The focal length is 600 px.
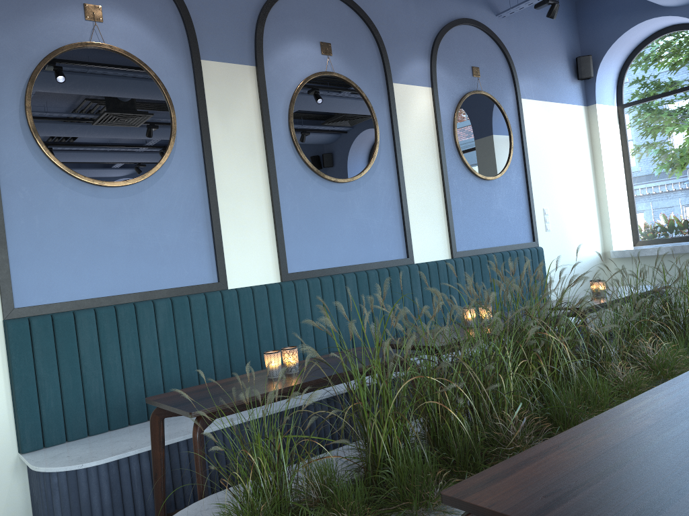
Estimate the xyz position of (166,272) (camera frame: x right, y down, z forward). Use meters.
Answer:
(-1.10, 0.09, 3.69)

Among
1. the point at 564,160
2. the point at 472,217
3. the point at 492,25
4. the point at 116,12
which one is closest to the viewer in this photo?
the point at 116,12

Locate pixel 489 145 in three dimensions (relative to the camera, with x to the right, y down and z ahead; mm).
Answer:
(1389, -1080, 5715)

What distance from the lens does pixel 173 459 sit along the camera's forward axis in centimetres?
306

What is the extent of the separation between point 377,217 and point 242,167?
1228 mm

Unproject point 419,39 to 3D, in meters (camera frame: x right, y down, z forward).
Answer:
(0.66, -1.92, 5.24)

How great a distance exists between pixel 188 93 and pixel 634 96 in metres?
5.42

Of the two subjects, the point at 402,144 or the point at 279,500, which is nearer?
the point at 279,500

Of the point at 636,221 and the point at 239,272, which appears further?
the point at 636,221

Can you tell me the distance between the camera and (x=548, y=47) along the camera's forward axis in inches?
255

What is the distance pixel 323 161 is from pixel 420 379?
262 centimetres

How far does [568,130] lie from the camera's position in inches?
260

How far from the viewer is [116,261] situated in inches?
138

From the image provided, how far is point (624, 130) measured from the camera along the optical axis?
7.05 metres

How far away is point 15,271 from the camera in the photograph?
10.5ft

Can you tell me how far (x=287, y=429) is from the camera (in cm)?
350

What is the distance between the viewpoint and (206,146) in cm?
389

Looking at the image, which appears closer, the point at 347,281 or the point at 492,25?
the point at 347,281

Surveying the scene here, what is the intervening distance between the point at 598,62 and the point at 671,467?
6488 millimetres

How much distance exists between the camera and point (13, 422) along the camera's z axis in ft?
10.3

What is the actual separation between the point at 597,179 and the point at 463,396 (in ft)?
18.4

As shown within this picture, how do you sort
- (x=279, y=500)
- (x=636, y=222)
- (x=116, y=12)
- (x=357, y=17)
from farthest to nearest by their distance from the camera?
(x=636, y=222) → (x=357, y=17) → (x=116, y=12) → (x=279, y=500)

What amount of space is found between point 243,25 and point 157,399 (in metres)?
2.75
